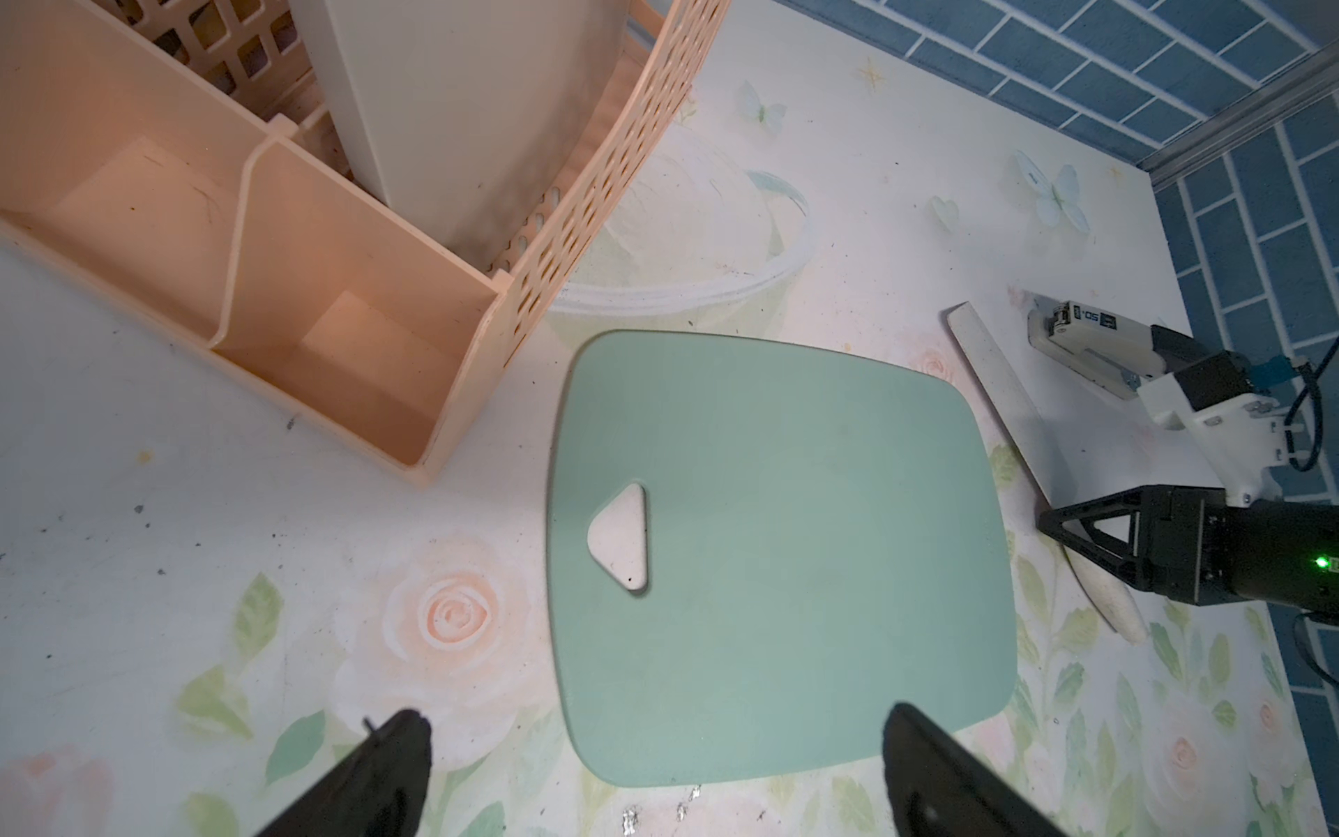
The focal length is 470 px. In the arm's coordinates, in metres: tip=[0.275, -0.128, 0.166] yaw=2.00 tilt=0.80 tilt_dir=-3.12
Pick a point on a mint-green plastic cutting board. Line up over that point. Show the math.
Mint-green plastic cutting board: at (825, 602)
Spot straight below the gripper: (543, 616)
Offset right in the image ≈ 0.174 m
Offset up in the image ≈ 0.001 m
Image right, in the arm's axes = (cos(yaw), sin(yaw)) = (cos(2.00), sin(2.00)) = (-0.416, 0.909)
Image up, in the arm's axes = (-sin(yaw), cos(yaw)) = (-0.909, -0.416)
Move = offset right · image right + offset up · image up = 0.174 · (-0.416, 0.909) + 0.001 · (-0.909, -0.416) = (-0.073, 0.158) m
New position = tip + move = (0.275, -0.128) + (-0.073, 0.158) = (0.202, 0.030) m
Length of the move = √((-0.073)² + 0.158²) = 0.174 m
Already lined up (within 0.02 m)? 0.174 ≥ 0.02, so no
